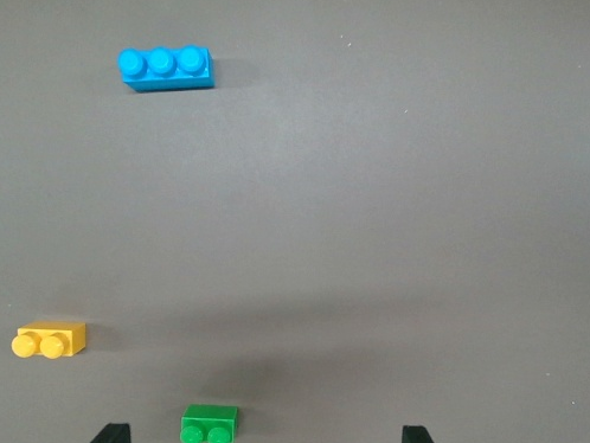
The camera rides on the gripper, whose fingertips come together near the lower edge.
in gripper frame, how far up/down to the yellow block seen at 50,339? Down 0.056 meters
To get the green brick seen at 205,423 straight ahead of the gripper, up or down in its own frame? Down
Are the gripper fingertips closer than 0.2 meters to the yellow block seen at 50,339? No
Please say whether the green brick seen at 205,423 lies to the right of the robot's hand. No
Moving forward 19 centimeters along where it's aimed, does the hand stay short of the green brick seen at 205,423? Yes
